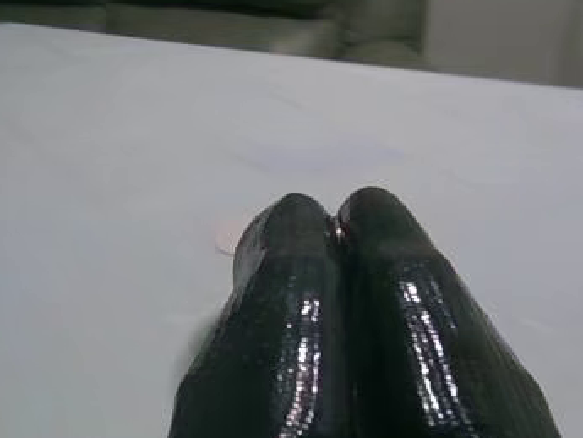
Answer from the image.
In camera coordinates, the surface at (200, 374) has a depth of 7 cm.
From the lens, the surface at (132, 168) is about 44 cm away.
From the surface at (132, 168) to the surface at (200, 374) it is 38 cm.
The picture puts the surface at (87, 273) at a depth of 33 cm.
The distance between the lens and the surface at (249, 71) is 82 cm.
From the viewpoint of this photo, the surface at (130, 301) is 31 cm away.
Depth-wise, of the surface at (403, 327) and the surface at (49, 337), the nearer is the surface at (403, 327).
